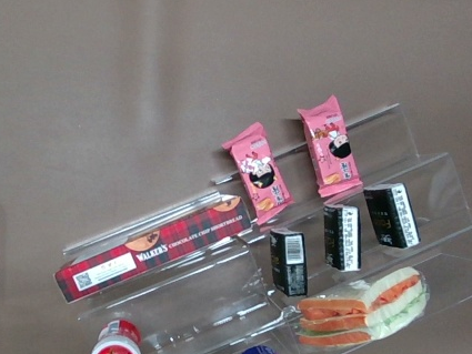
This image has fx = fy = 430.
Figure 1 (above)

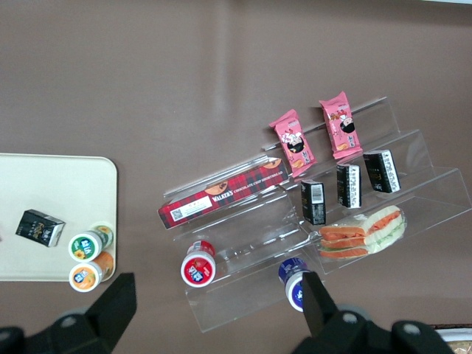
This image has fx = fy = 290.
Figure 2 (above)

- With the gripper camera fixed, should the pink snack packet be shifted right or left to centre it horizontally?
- Left
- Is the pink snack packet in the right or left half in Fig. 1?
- Right
